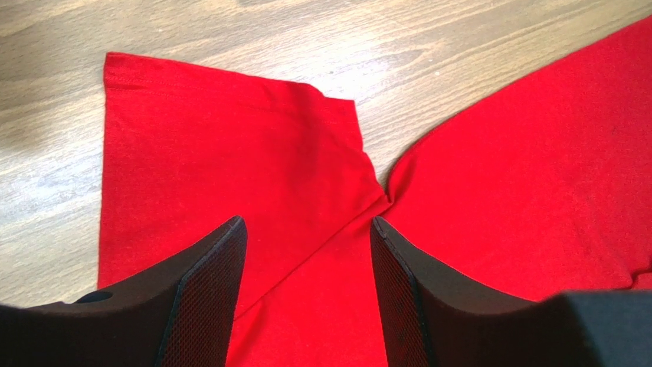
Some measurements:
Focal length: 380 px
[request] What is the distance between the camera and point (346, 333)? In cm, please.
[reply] It's 28.1 centimetres away.
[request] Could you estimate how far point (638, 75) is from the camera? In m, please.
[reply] Around 0.352 metres.
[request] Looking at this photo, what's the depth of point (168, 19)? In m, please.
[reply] 0.227 metres, roughly.
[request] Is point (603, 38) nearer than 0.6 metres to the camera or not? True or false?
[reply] true
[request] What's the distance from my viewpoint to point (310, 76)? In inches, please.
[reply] Maybe 10.1 inches.
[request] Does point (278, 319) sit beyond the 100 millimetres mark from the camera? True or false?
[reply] true
